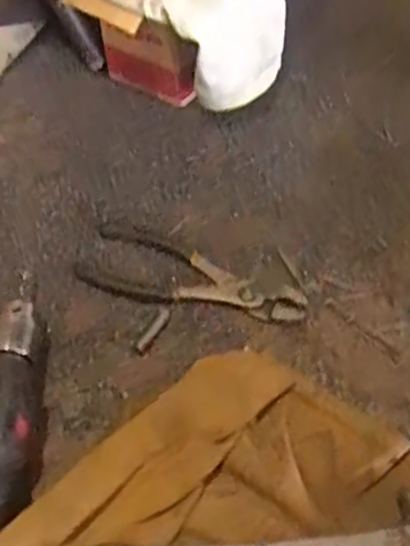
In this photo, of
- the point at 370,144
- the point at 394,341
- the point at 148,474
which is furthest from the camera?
the point at 370,144

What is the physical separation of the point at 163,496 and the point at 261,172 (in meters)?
0.318

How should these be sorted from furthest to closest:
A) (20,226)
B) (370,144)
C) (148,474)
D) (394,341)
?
(370,144)
(20,226)
(394,341)
(148,474)

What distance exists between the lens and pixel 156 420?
0.482 m

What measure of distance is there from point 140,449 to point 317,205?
0.957 feet

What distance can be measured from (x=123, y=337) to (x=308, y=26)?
0.360 metres

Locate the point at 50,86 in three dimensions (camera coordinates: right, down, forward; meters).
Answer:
(-0.172, -0.208, 0.755)

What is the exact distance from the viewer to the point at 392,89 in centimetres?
69.4

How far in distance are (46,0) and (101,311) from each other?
0.332 metres

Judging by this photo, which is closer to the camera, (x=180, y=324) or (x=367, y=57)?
(x=180, y=324)

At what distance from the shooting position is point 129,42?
0.663m

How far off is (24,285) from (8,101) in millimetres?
233

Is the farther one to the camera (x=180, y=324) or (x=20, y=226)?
(x=20, y=226)

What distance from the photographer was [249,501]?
0.479 m

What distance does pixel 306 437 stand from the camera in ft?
1.677

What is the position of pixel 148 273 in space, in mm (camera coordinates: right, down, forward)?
(-49, 0, 602)

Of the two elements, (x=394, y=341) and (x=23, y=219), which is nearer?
(x=394, y=341)

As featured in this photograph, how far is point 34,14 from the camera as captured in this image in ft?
2.323

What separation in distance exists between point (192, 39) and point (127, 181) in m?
0.153

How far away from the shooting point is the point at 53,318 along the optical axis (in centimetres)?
57.2

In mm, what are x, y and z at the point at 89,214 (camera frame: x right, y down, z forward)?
(-107, -54, 638)

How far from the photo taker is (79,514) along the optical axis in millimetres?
455

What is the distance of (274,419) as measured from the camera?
20.08 inches
